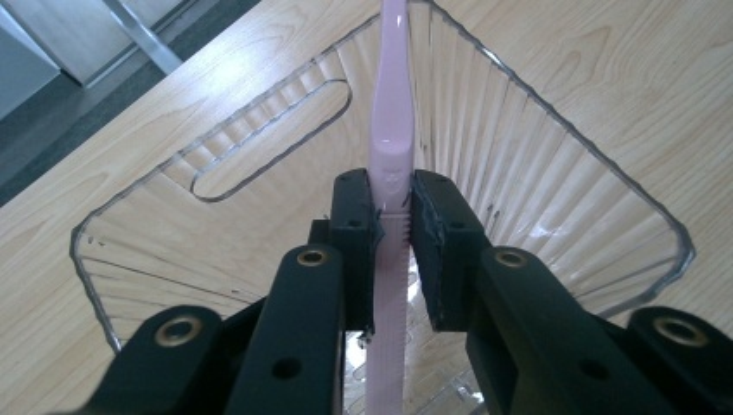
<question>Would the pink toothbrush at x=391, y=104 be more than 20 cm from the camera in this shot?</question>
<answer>No.</answer>
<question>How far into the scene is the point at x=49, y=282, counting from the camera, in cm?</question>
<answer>22.7</answer>
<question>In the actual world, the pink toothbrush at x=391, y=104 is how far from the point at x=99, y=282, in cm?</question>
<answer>21.6</answer>
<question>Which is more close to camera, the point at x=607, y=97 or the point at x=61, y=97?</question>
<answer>point at x=607, y=97</answer>
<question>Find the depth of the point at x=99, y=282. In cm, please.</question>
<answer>21.9</answer>
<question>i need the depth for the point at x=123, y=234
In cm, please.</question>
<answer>22.9</answer>
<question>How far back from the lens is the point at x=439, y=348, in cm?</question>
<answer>16.9</answer>
